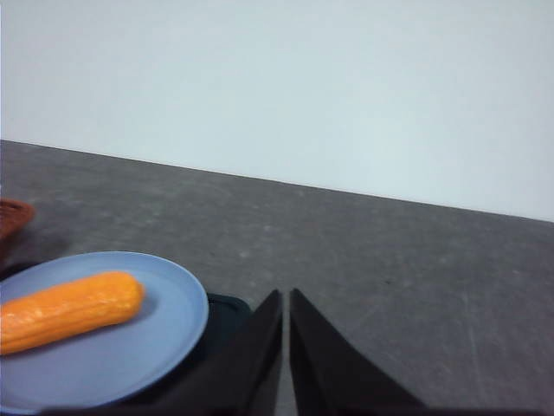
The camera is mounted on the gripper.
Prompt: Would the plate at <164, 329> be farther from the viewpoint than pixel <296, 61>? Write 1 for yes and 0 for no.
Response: 0

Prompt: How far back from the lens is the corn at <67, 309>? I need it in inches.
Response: About 12.9 in.

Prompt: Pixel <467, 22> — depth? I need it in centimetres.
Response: About 62.0 cm.

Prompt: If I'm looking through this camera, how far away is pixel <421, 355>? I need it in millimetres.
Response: About 387 mm.

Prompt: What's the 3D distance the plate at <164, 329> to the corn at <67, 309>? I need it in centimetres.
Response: About 8.2 cm.

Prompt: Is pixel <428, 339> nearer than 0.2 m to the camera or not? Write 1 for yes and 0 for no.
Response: 0

